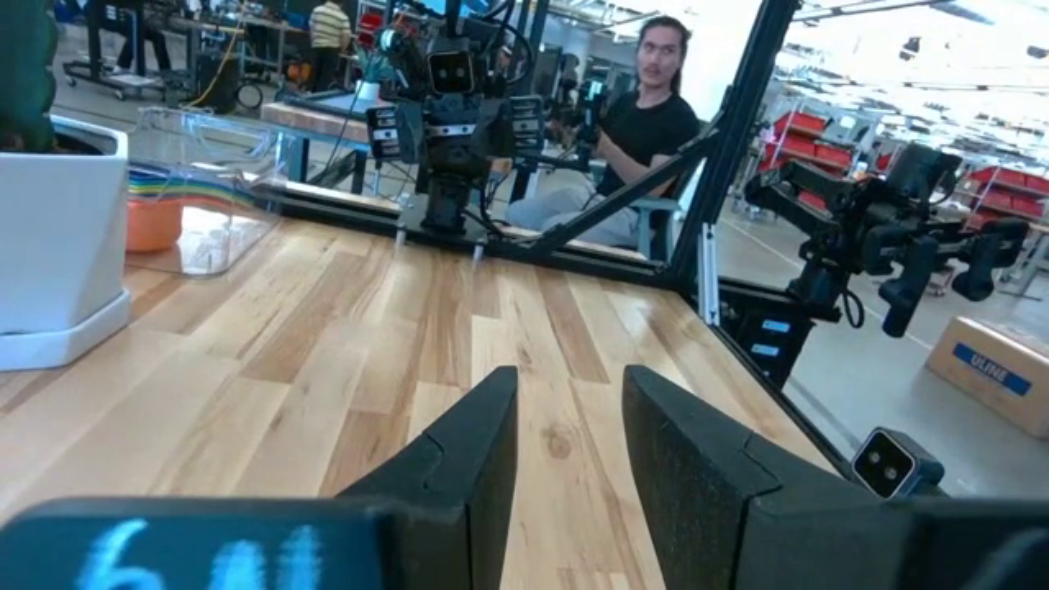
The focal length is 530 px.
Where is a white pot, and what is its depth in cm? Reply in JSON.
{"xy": [63, 207], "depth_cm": 31.0}
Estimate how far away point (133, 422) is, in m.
0.316
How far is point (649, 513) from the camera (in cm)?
8.9
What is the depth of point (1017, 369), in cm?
297.8
